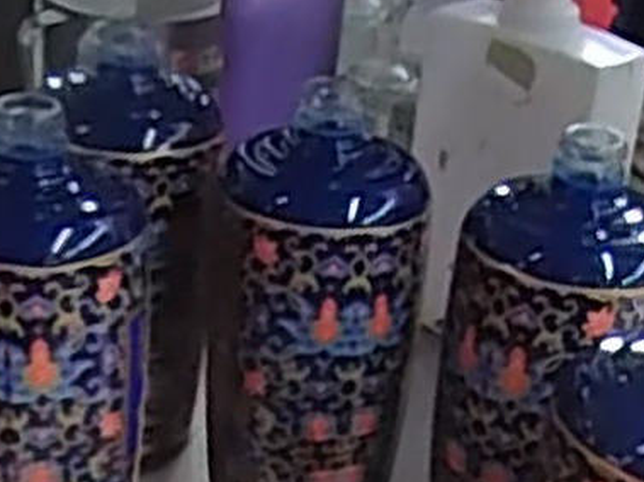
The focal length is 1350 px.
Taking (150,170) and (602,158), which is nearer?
(602,158)

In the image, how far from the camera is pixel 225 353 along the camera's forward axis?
52.4cm

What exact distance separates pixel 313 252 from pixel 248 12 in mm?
390

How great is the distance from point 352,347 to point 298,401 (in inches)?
1.25

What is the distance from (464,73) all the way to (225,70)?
0.260 m

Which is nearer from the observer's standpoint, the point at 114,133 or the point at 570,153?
the point at 570,153

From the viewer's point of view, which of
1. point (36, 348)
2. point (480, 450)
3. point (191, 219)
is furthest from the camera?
point (191, 219)

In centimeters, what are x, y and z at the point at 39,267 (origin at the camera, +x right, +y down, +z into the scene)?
(-9.2, 0.9, 43.9)

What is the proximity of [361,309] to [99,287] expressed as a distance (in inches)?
3.98

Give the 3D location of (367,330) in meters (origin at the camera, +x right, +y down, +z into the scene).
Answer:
(0.017, 0.033, 0.503)

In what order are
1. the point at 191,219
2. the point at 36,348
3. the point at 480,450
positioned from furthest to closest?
the point at 191,219, the point at 480,450, the point at 36,348

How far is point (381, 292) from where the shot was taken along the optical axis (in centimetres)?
50.1

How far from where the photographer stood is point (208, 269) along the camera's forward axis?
1.830 ft

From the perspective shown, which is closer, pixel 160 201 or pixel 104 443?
pixel 104 443

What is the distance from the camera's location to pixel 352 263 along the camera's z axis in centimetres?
49.3

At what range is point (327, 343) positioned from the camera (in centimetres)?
50.1

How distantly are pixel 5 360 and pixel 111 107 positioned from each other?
0.133 m

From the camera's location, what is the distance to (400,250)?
50.3cm

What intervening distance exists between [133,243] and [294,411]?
10.0 centimetres

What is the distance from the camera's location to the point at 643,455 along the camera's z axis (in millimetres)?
377

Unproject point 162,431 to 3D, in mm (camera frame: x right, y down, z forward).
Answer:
(-71, 85, 598)

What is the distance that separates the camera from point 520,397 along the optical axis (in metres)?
0.479

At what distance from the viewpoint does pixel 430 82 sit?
69.0 centimetres
